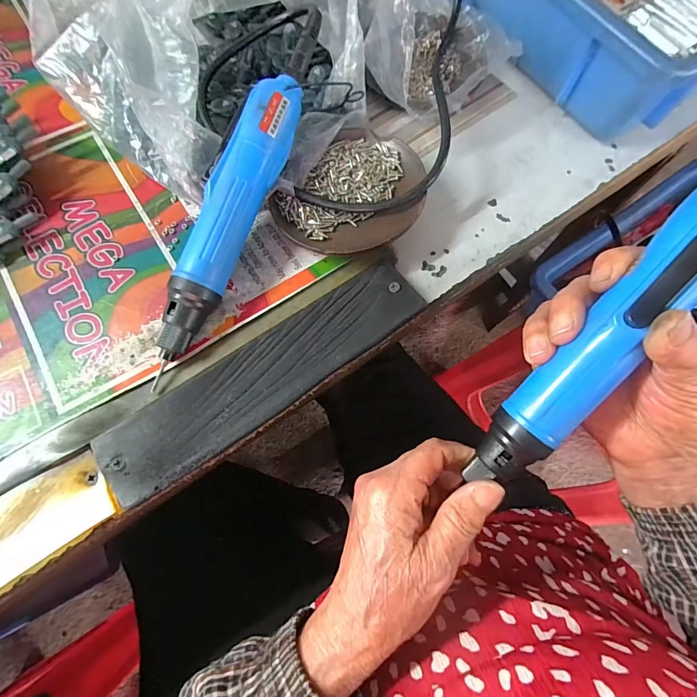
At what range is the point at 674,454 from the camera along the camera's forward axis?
20.4 cm

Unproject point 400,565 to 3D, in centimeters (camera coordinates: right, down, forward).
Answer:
(2.5, 10.7, 18.8)

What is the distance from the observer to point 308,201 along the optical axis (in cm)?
28.6

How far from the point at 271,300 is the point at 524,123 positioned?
0.279 m

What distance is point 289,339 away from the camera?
0.256 meters

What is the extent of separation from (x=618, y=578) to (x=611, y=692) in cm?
18.6

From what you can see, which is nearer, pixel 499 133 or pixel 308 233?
pixel 308 233

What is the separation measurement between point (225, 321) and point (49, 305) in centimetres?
12.5

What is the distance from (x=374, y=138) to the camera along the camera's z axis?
0.994 feet

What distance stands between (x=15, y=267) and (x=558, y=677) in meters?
0.415

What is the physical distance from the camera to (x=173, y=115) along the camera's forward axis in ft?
0.814

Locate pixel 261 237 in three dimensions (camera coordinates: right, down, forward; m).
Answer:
(-0.066, -0.084, 0.291)

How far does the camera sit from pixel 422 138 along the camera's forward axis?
0.329 metres

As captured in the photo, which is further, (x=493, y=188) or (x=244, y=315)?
(x=493, y=188)

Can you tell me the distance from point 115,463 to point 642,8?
22.95 inches

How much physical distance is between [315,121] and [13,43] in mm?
303

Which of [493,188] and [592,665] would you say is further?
[493,188]

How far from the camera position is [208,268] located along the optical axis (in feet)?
0.804

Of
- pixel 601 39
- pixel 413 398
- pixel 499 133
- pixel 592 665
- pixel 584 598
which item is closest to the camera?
pixel 592 665

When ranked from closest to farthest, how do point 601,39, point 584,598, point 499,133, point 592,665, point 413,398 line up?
1. point 592,665
2. point 584,598
3. point 601,39
4. point 499,133
5. point 413,398

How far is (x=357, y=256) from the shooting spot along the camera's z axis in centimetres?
28.3

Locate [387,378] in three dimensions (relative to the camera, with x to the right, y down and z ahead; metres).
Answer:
(0.046, 0.036, 0.444)

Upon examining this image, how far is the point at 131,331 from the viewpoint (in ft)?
0.860
